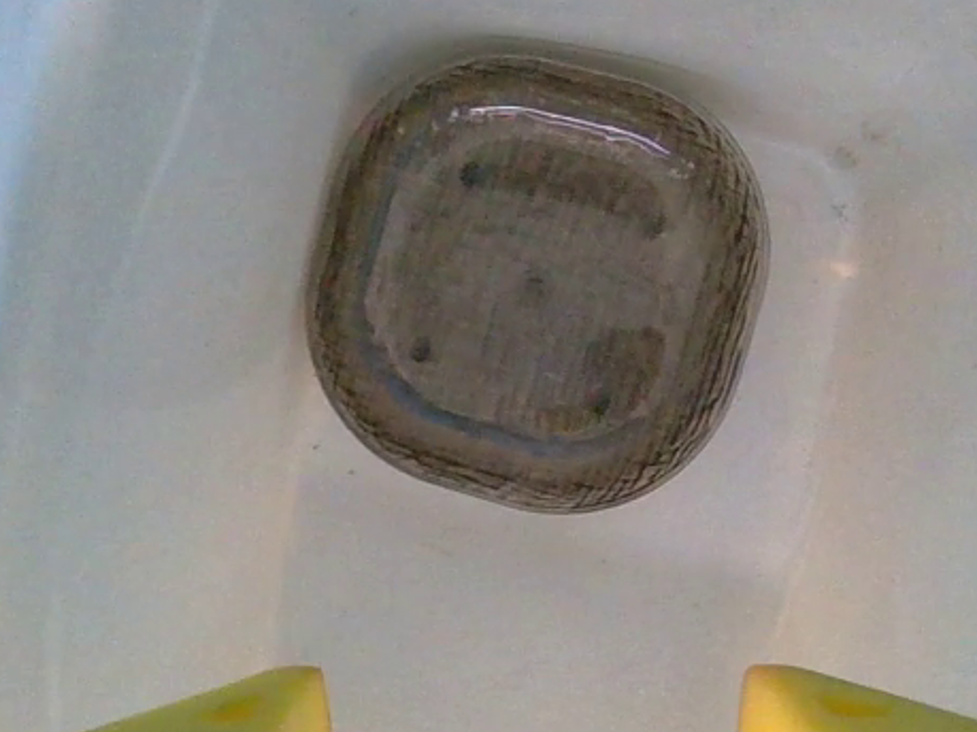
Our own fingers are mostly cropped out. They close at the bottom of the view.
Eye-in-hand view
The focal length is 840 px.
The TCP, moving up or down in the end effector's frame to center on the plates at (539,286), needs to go 2 centimetres down.
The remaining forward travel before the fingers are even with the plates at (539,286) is 21 centimetres.
